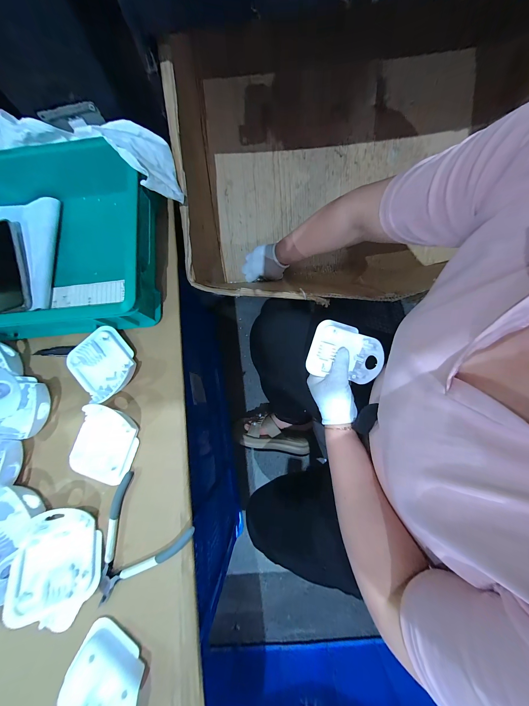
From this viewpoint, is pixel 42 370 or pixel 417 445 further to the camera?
pixel 42 370

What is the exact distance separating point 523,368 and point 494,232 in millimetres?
114

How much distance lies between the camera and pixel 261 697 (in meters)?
0.564

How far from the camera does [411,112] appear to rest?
52.2 cm

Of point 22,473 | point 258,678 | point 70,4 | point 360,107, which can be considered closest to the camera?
point 70,4

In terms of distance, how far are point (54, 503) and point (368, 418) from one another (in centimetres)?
44.4

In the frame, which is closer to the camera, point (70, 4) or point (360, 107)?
point (70, 4)

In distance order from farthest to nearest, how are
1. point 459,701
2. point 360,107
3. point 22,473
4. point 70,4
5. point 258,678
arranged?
1. point 258,678
2. point 360,107
3. point 22,473
4. point 70,4
5. point 459,701

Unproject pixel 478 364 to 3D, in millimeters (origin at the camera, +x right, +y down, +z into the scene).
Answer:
(189, 10, 205)

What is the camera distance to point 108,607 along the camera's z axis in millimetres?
290

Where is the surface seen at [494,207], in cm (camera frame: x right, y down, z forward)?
(18.9, -11.9, 19.1)

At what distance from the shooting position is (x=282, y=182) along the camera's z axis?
0.579m

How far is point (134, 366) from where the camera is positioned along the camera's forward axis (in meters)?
0.337

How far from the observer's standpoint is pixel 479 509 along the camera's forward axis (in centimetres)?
16.4

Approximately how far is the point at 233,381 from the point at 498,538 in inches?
28.13

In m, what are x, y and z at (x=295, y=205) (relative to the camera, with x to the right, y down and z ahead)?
(0.080, -0.380, 0.601)

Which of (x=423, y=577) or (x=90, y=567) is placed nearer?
(x=423, y=577)

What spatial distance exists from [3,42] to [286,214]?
0.495 metres

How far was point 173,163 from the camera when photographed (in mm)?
347

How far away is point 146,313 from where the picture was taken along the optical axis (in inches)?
13.33

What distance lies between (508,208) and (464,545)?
0.252 meters

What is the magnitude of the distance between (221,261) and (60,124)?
0.359 m

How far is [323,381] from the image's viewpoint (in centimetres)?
37.5
